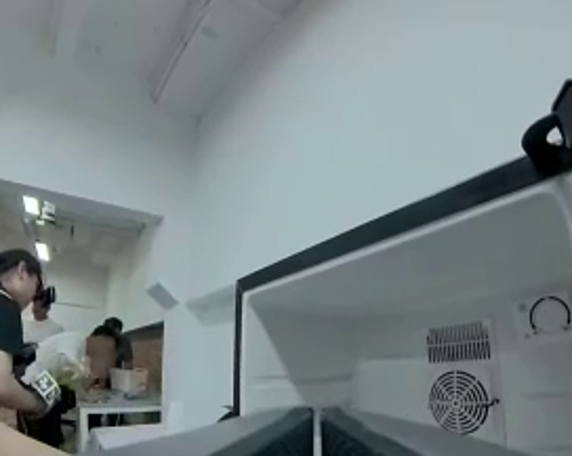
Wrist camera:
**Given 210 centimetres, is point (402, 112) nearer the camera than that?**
Yes

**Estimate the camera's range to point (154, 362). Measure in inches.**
About 101.7 inches

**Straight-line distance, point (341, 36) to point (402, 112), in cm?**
About 62.0 centimetres

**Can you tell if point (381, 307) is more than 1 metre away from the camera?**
No

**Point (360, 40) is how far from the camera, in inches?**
About 46.7 inches

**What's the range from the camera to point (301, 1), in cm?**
About 169.7 centimetres

